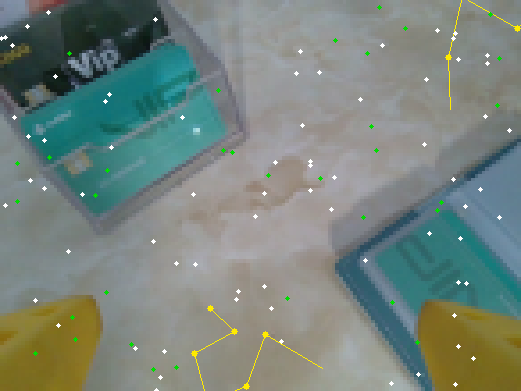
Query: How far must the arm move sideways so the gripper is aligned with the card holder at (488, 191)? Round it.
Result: right: 5 inches
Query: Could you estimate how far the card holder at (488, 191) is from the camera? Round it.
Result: 7 inches
